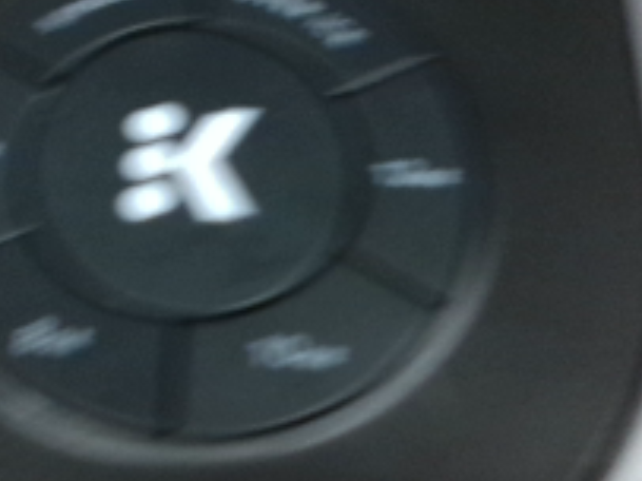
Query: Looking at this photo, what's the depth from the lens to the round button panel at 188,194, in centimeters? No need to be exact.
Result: 11cm
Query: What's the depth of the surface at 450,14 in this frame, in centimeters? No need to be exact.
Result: 12cm
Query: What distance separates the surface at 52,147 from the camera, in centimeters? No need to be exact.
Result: 11cm
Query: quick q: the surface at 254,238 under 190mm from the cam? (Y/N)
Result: Y
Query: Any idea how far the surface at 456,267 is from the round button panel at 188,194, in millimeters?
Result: 31mm
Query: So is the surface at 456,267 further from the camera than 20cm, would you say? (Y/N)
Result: N
